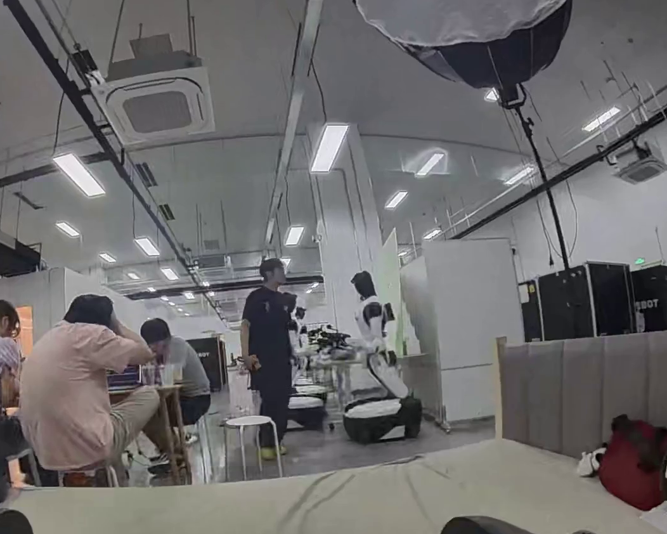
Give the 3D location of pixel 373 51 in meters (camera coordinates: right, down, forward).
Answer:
(0.730, -3.085, 4.739)

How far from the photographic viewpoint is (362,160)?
6505 millimetres

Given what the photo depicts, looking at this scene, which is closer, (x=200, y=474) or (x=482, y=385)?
(x=200, y=474)

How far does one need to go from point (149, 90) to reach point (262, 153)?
137.92 inches

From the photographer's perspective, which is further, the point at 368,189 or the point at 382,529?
the point at 368,189

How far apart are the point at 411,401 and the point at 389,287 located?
1.41m

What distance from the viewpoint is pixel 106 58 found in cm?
363.2

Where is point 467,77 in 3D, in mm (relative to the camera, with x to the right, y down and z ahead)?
(501, -676, 1157)

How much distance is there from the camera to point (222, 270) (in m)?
7.32

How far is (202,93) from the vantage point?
9.529 ft

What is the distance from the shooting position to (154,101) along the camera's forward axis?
2.79 m

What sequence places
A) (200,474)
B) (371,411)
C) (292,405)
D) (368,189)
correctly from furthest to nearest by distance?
(368,189) → (292,405) → (371,411) → (200,474)

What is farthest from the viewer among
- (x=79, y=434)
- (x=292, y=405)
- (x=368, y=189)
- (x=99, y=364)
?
(x=368, y=189)

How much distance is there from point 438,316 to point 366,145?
4.57 m

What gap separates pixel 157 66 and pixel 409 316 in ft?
11.23

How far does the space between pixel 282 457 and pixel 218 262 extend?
5.28m

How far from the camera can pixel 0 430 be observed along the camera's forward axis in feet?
3.31

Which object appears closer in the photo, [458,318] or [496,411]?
[496,411]

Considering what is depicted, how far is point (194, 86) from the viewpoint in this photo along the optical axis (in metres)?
2.79

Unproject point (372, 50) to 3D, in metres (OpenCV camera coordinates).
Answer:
(0.719, -3.089, 4.710)

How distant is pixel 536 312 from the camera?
4318mm

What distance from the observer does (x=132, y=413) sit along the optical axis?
1307 millimetres

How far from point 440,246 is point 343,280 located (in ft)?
9.19
